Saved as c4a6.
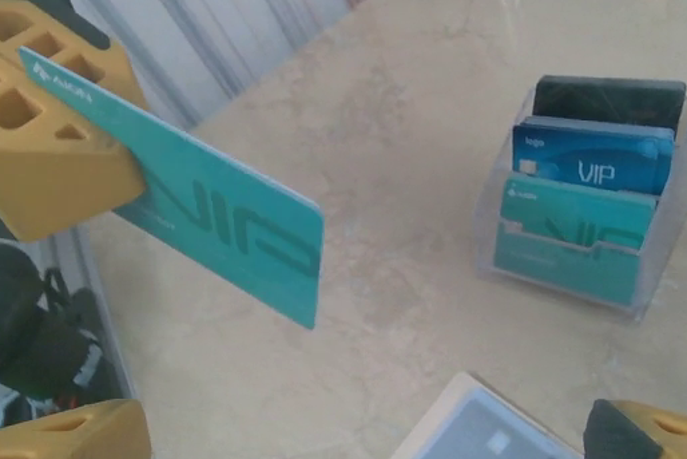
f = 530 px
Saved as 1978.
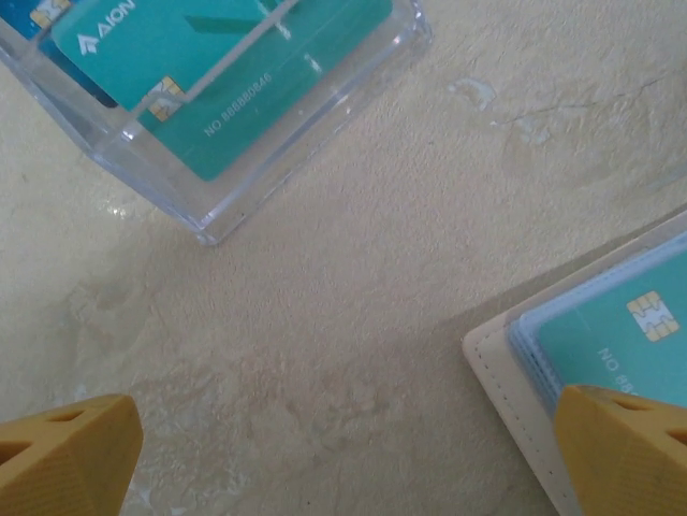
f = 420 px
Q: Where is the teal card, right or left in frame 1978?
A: right
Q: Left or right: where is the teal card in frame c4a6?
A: left
